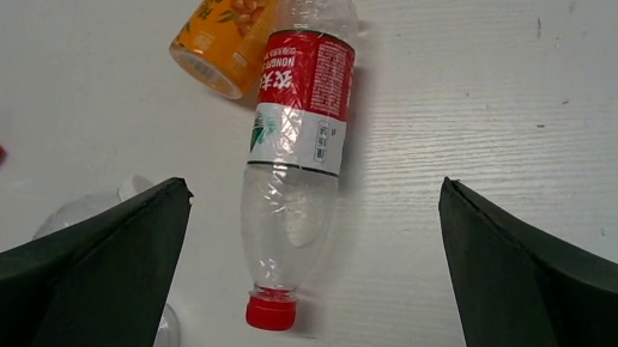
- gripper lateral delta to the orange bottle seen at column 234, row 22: 0.064 metres to the left
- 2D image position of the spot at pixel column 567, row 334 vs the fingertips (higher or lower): lower
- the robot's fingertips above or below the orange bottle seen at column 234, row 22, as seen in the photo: below
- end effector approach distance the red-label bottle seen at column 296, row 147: 0.099 metres
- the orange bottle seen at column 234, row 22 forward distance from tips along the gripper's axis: 0.185 metres
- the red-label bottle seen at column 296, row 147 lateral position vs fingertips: 0.017 metres to the left
